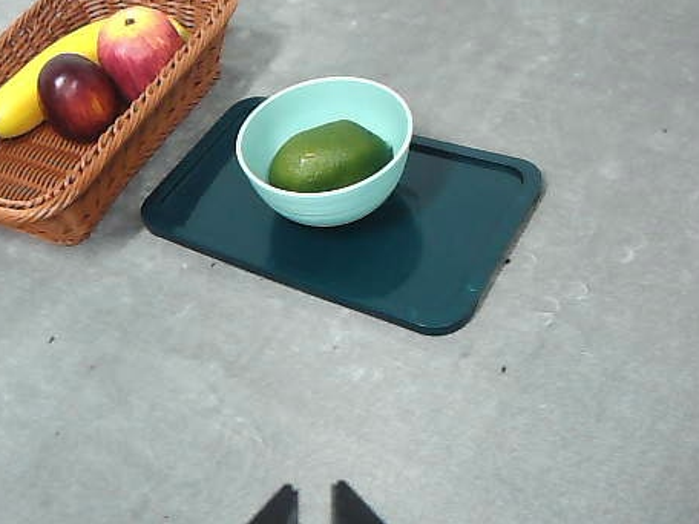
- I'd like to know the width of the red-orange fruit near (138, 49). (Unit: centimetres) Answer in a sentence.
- The physical width of the red-orange fruit near (138, 49) comes out to 6.6 centimetres.
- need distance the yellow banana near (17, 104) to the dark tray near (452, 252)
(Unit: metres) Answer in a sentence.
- In the real scene, the yellow banana near (17, 104) and the dark tray near (452, 252) are separated by 0.373 metres, point to point.
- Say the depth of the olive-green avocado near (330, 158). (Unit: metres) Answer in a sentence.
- The camera is separated from the olive-green avocado near (330, 158) by 0.466 metres.
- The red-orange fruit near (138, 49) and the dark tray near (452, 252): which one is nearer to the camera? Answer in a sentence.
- Of the two, the red-orange fruit near (138, 49) and the dark tray near (452, 252), the one nearest the camera is the dark tray.
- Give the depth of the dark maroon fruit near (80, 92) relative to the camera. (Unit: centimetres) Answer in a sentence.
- The dark maroon fruit near (80, 92) is at a depth of 53.9 centimetres.
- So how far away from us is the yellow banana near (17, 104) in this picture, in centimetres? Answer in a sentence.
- Seen from the camera, the yellow banana near (17, 104) lies at a depth of 56.5 centimetres.
